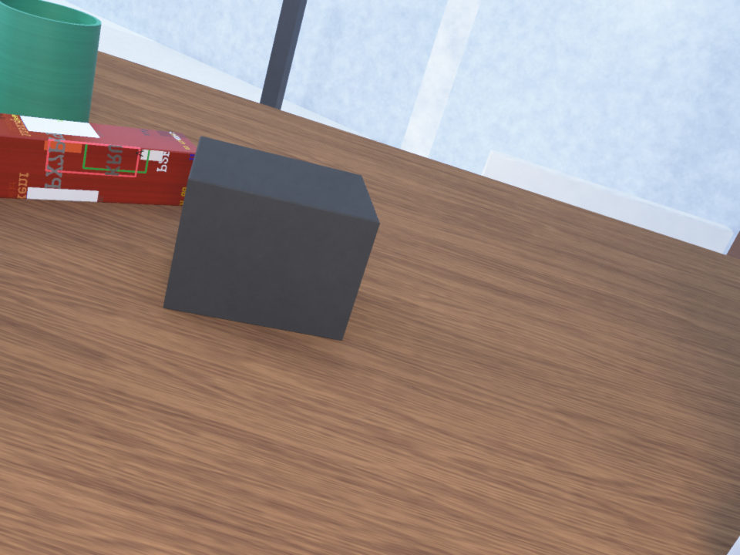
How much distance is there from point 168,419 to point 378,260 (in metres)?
0.254

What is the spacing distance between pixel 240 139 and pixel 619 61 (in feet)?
10.334

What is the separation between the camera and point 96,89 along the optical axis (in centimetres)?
70.8

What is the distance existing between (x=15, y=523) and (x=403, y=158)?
0.648m

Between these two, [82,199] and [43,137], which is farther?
[82,199]

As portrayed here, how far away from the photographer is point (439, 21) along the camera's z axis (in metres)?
3.814

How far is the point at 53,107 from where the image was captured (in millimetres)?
514

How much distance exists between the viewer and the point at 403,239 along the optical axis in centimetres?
58.2

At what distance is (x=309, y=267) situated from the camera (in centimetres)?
38.0

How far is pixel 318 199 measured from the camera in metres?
0.377

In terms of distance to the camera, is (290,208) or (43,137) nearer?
(290,208)

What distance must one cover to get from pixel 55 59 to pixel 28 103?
0.124ft

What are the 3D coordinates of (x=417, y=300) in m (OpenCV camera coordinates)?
(0.032, 0.016, 0.484)

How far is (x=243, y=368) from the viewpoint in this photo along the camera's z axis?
0.352 metres

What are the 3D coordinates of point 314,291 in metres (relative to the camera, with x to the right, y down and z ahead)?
(-0.031, 0.008, 0.387)

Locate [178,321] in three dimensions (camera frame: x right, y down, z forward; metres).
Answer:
(-0.101, 0.023, 0.372)

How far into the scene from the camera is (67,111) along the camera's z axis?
1.714 ft

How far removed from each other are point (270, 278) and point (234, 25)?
4.492 meters

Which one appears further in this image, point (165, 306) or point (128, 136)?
point (128, 136)

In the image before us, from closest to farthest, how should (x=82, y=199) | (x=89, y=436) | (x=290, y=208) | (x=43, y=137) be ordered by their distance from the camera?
(x=89, y=436), (x=290, y=208), (x=43, y=137), (x=82, y=199)

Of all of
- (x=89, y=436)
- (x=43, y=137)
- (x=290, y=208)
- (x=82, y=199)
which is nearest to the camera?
(x=89, y=436)

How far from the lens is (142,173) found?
1.576 ft

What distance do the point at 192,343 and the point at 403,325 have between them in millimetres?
140
